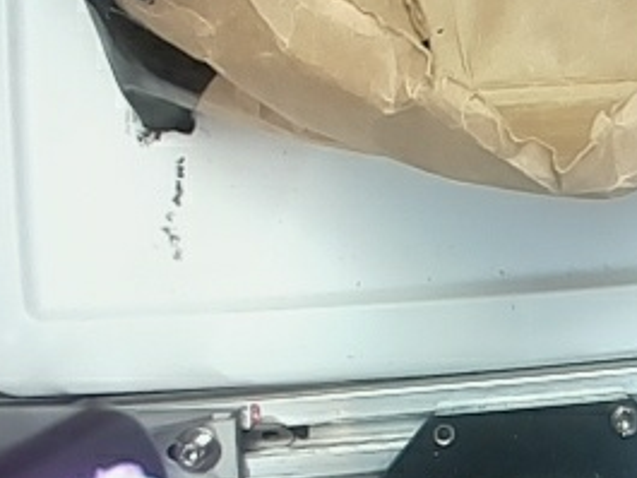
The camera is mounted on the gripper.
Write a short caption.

Crumpled brown paper on a white surface

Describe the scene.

Crumpled brown paper lies across the top of a white surface with a raised or recessed edge, next to a dark piece at the upper left. Small black marks and specks dot the surface. Along the bottom are a metal rail, screws and dark parts.

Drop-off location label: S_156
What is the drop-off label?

S_156

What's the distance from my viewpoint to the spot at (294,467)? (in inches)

roughly 11.3 inches

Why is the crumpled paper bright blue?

The crumpled paper is actually brown, not blue.

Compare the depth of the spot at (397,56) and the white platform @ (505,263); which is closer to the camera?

the spot at (397,56)

